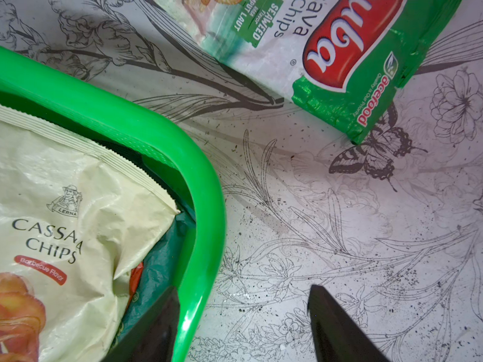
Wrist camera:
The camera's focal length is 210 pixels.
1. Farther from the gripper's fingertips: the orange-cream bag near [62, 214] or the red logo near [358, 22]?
The red logo.
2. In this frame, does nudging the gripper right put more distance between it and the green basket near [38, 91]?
Yes.
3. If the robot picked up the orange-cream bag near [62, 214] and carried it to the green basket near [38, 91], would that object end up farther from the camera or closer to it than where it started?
Closer.
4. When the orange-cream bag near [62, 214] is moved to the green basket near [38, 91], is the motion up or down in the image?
Up.
